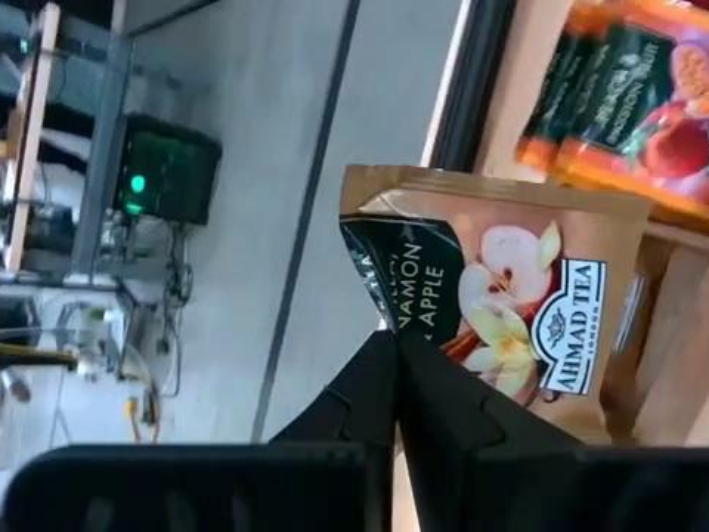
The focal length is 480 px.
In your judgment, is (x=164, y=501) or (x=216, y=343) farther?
(x=216, y=343)

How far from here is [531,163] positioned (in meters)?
0.20

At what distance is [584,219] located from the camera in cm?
11.5

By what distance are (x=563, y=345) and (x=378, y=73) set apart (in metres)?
1.66

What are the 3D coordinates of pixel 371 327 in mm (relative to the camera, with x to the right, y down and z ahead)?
(55, 199, 1557)

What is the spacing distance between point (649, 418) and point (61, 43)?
111.54 inches

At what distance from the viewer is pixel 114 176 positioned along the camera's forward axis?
2292mm

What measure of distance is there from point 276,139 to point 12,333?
2.11m

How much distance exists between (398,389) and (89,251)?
2.80 m

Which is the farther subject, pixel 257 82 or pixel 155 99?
pixel 155 99

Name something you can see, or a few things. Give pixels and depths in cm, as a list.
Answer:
- beige apple-cinnamon sachet (507, 302): 11.5 cm

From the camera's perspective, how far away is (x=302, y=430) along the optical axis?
0.207ft

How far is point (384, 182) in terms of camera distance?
0.374ft

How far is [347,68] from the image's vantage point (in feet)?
5.77

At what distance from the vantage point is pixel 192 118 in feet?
9.19

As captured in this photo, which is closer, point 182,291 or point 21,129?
point 21,129

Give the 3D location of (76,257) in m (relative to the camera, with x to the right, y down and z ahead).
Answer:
(-1.473, -0.043, 2.514)

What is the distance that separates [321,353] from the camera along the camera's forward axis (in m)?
1.75
